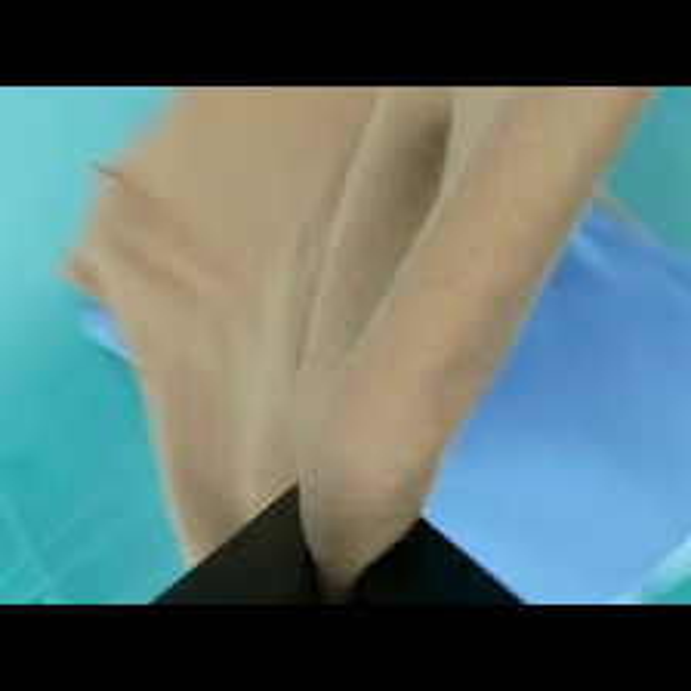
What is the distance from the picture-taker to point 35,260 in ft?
1.55

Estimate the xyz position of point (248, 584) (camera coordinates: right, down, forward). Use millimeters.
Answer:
(-8, 31, 109)

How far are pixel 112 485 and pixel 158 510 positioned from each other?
0.04 metres

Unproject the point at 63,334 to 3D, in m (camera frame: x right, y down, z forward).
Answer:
(-0.160, -0.033, 0.479)

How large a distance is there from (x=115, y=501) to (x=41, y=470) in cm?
6.2

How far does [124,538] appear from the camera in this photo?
47.5cm

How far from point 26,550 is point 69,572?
0.04m

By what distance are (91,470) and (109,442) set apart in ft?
0.08

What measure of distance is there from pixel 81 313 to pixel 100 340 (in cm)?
2.3

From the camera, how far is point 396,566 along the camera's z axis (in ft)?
0.38

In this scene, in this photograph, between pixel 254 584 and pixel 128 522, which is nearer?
pixel 254 584

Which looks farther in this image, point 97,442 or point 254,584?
point 97,442

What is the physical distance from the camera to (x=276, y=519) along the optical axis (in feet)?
0.44

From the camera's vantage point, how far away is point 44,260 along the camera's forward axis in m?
0.47

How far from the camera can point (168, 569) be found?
18.23 inches

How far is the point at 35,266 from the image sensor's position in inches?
18.61

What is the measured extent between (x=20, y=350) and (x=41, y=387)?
0.098 feet

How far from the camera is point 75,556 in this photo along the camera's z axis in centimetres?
48.6

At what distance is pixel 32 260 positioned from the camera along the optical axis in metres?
0.47

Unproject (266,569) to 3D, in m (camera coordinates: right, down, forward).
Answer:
(-0.005, 0.030, 0.114)
